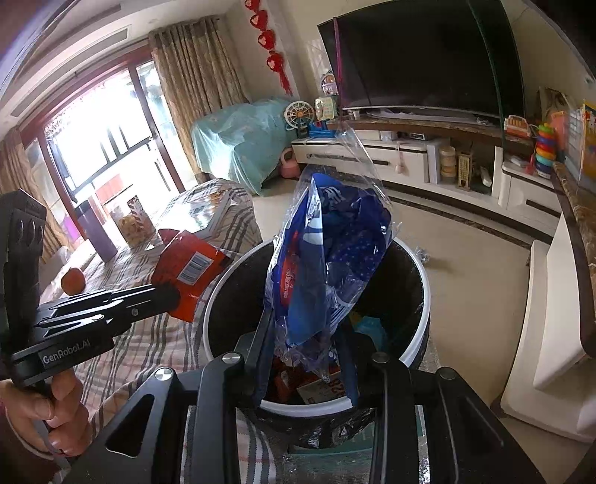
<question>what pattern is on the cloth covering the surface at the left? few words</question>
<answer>plaid stripes</answer>
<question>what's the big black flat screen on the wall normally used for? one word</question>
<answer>Watching</answer>
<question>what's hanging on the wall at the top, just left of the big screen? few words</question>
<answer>string of red hanging decorations</answer>
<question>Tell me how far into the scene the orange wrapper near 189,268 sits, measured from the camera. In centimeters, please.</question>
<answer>15.0</answer>
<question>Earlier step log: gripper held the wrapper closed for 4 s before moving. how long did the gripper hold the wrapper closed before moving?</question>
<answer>It held the wrapper closed for 4 s.</answer>
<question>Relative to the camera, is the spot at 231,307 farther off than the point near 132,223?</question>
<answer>no</answer>
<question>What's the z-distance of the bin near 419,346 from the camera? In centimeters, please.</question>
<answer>12.7</answer>
